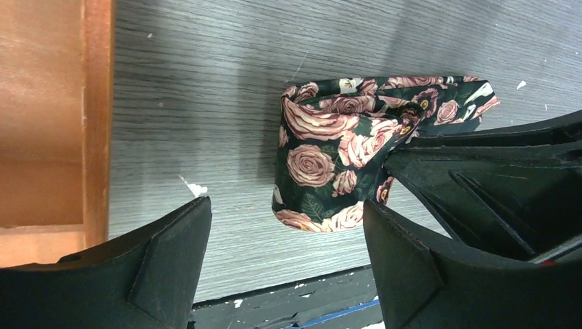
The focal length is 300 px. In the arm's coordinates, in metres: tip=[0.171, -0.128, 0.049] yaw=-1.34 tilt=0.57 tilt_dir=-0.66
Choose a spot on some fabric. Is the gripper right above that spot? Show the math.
Fabric: at (350, 116)
Going straight down, the gripper lands at: (285, 201)
Gap right in the image: about 0.025 m
Gap up in the image: about 0.045 m
Image right, in the arm's axes = (cos(yaw), sin(yaw)) = (cos(-1.34), sin(-1.34)) = (0.229, -0.973)
Image up, in the arm's axes = (-sin(yaw), cos(yaw)) = (0.973, 0.229)
Move = gap right * image right + gap up * image up = 0.025 * (0.229, -0.973) + 0.045 * (0.973, 0.229) = (0.050, -0.014) m
Goal = tip + move = (0.171, -0.128) + (0.050, -0.014) = (0.221, -0.142) m
Length of the move = sqrt(0.050^2 + (-0.014)^2) = 0.052 m
Lined up (within 0.02 m)? 0.052 >= 0.02, so no
